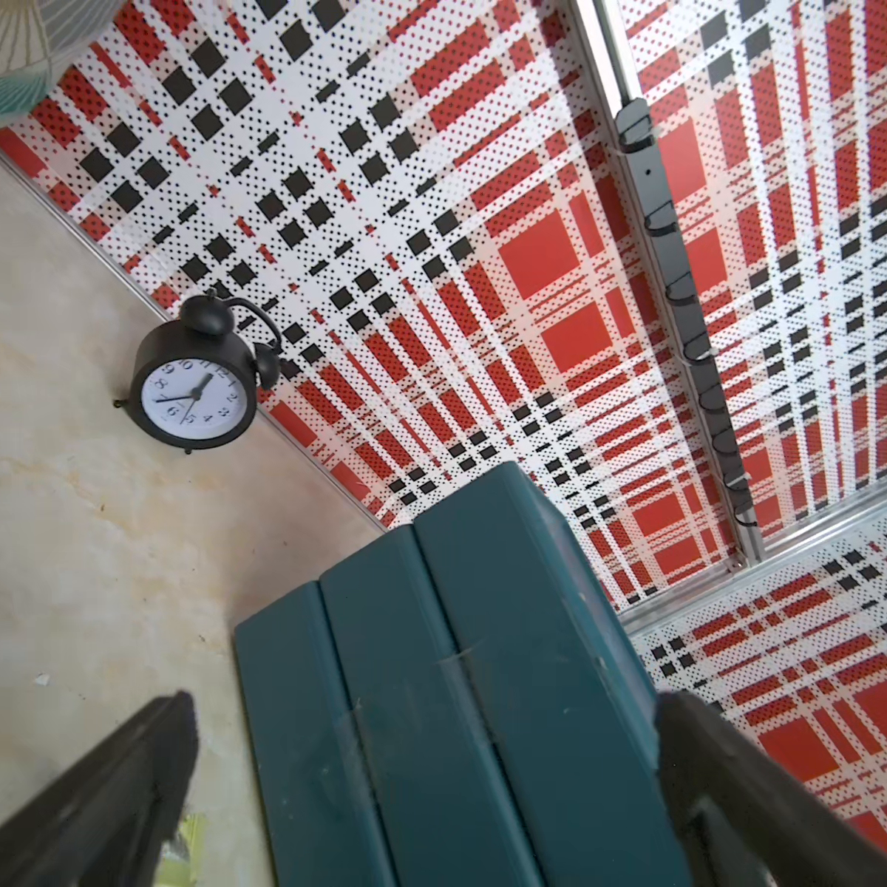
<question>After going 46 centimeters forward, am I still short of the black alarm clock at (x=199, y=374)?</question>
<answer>No</answer>
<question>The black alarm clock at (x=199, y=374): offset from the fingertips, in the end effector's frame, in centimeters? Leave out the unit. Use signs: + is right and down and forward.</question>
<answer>-15.9, 3.5, 27.7</answer>
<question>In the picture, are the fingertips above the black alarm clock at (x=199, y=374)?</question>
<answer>No</answer>
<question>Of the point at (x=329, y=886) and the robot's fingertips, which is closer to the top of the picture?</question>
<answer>The robot's fingertips</answer>
